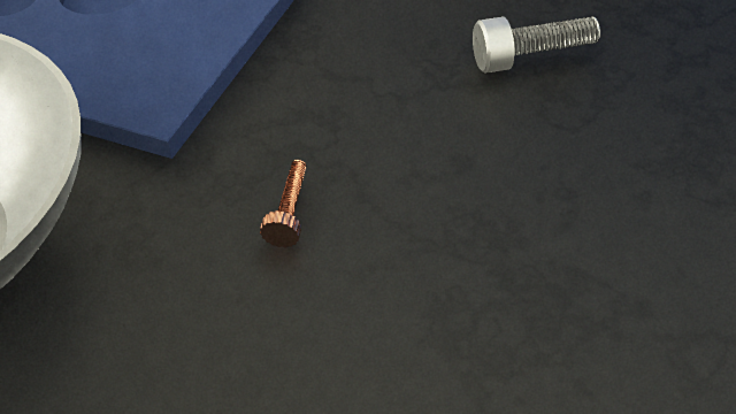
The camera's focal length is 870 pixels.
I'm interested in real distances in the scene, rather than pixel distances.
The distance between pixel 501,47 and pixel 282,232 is 13 centimetres.
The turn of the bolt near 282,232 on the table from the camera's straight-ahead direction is 10°.
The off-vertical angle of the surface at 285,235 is 0°.
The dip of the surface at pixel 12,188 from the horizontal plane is 38°.
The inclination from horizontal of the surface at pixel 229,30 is 0°.
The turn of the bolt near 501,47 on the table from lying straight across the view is 12°.
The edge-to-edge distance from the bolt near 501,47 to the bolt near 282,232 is 9 centimetres.
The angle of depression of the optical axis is 48°.
